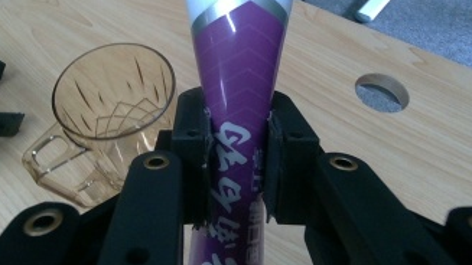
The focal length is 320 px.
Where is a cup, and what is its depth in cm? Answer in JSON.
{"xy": [114, 97], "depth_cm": 25.7}
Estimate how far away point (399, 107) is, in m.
0.304
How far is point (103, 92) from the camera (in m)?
0.245
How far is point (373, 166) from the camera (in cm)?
26.2
